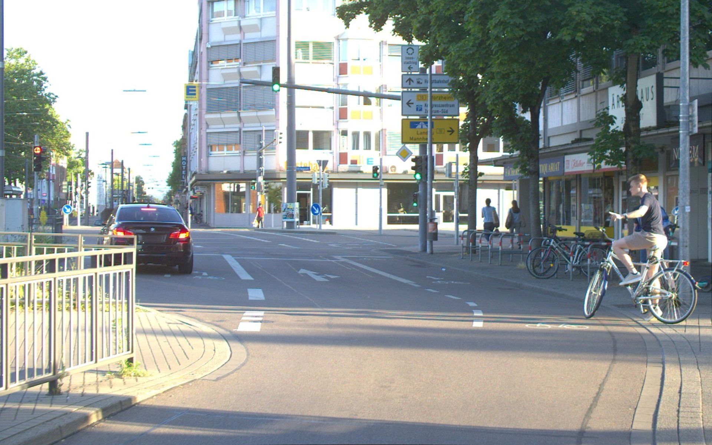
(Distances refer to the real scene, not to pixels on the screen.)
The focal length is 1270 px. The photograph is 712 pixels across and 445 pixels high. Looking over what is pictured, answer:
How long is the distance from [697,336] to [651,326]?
1357 millimetres

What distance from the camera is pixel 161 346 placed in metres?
12.5

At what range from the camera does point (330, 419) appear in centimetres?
863

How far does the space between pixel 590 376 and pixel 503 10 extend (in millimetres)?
12503

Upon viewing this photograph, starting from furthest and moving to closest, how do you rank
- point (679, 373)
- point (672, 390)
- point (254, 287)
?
point (254, 287) → point (679, 373) → point (672, 390)

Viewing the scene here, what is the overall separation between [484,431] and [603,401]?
178 cm

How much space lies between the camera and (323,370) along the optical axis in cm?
1111

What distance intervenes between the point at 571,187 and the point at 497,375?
113ft

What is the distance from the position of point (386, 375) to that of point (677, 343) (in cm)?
442

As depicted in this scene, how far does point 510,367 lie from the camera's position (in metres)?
11.6

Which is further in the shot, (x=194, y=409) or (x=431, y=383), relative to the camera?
(x=431, y=383)

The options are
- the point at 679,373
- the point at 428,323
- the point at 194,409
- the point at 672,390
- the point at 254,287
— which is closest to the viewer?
the point at 194,409

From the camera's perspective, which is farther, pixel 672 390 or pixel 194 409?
pixel 672 390

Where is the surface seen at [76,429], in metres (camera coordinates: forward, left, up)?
(7.67, 1.67, -1.27)

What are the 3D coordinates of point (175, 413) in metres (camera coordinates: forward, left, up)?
(8.71, 1.22, -1.33)

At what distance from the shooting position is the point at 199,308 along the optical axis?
701 inches

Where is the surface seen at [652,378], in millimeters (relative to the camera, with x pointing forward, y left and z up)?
(11149, -2626, -1395)

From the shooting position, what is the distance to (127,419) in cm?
847

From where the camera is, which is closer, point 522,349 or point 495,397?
point 495,397

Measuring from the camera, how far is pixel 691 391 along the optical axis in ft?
33.9

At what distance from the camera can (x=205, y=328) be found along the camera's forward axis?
47.3 feet

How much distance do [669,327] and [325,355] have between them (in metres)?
5.65

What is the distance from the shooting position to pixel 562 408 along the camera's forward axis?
368 inches
